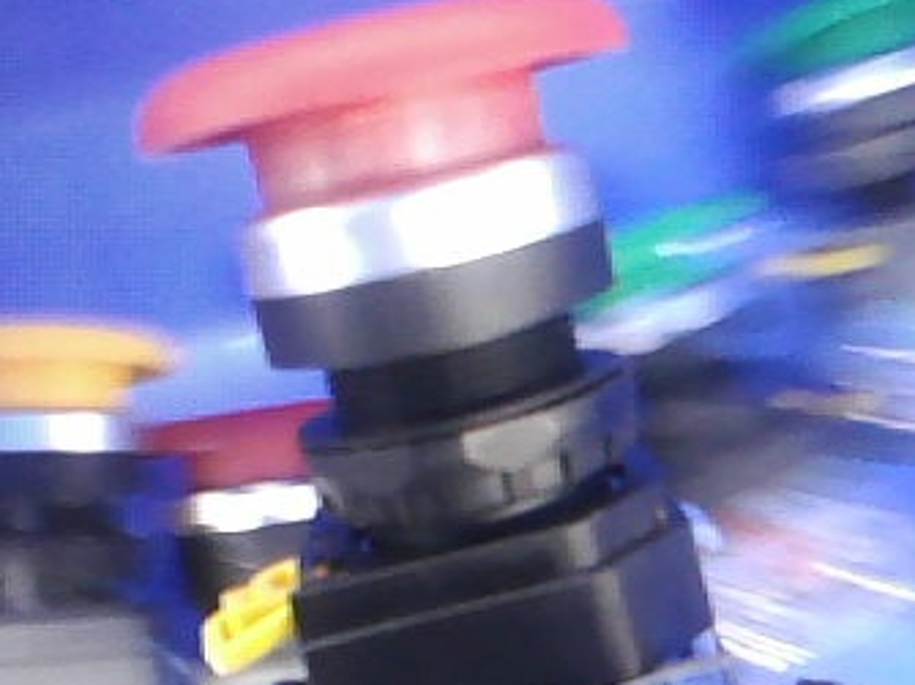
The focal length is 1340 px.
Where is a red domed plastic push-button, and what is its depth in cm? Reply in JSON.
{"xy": [411, 94], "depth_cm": 9.8}
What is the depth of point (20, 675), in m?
0.183
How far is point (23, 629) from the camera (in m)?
0.183
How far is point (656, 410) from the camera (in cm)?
22.2
